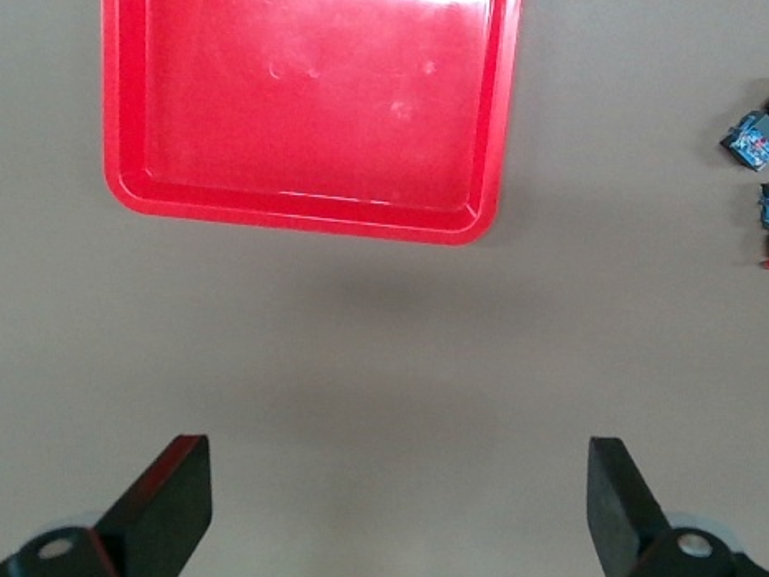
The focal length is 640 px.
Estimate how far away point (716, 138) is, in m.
0.560
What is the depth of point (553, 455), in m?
0.628
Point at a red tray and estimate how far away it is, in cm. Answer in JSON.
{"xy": [310, 53], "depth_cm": 54.1}
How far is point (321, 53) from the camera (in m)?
0.541
